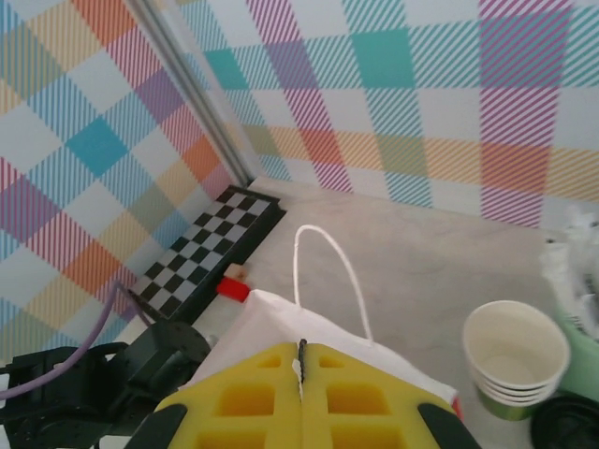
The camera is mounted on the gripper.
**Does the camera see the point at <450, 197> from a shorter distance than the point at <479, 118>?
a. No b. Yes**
a. No

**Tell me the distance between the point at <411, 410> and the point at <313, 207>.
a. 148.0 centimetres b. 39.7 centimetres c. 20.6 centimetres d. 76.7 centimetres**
d. 76.7 centimetres

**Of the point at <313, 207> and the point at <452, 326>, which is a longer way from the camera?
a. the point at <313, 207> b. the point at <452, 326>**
a. the point at <313, 207>

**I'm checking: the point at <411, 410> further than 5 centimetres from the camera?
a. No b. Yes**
b. Yes

